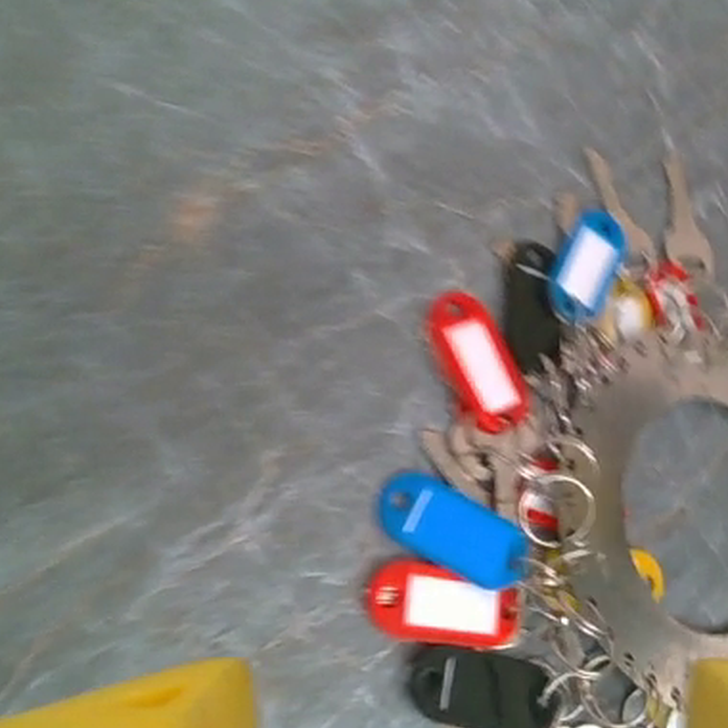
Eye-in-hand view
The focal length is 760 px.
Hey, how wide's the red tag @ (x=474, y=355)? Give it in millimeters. 22 millimeters
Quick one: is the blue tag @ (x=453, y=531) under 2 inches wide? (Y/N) Y
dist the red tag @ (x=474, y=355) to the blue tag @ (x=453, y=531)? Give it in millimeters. 57 millimeters
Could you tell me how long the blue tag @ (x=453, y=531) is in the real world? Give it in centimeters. 5.1 centimeters
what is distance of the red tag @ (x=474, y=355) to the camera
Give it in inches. 9.5 inches
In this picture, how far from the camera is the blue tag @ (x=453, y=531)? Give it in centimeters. 22.4 centimeters
